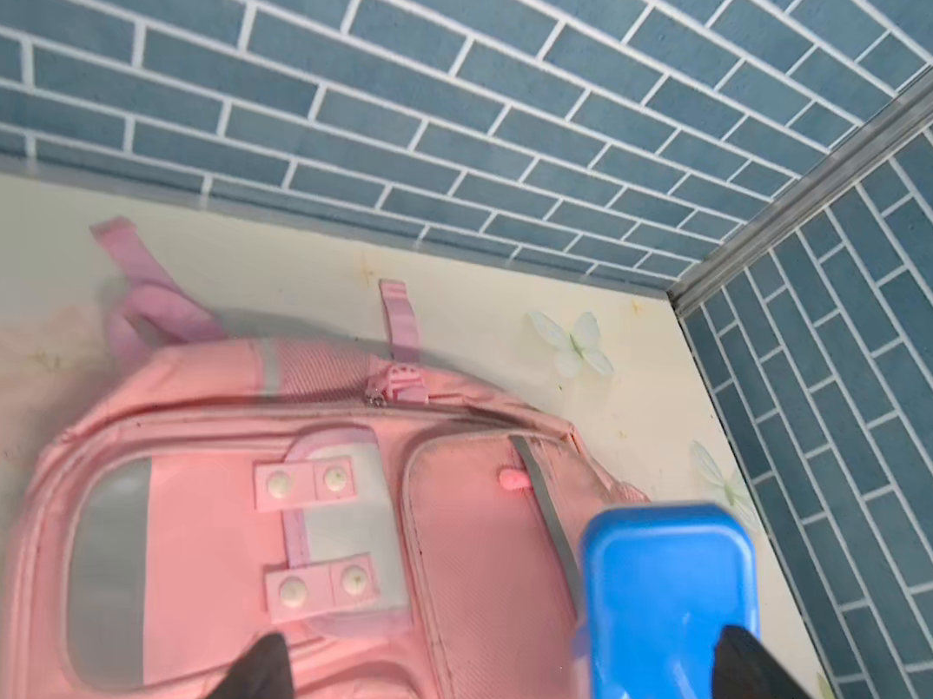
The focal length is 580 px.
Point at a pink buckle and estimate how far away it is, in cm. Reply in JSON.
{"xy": [332, 586], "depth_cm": 32.3}
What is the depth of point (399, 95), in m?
0.474
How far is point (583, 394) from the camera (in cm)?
63.9
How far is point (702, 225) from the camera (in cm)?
74.8
